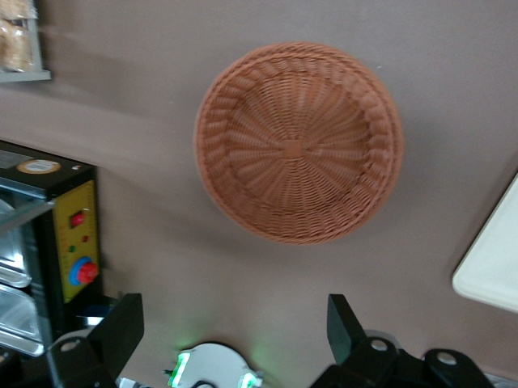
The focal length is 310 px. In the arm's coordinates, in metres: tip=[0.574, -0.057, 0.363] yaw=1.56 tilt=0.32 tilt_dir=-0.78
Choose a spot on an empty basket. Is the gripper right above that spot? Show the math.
Empty basket: pixel (299, 143)
Where the gripper would land: (303, 145)
Error right in the image ≈ -0.007 m
Error up in the image ≈ 0.003 m
Image right, in the arm's axes = (cos(yaw), sin(yaw)) = (cos(1.56), sin(1.56)) = (0.011, 1.000)
Image up, in the arm's axes = (-sin(yaw), cos(yaw)) = (-1.000, 0.011)
Move = error right × image right + error up × image up = -0.007 × (0.011, 1.000) + 0.003 × (-1.000, 0.011) = (-0.003, -0.007) m
Target = tip + move = (0.574, -0.057) + (-0.003, -0.007) = (0.571, -0.064) m
Length of the move = √((-0.003)² + (-0.007)²) = 0.008 m
Lined up (within 0.02 m)? 0.008 < 0.02, so yes
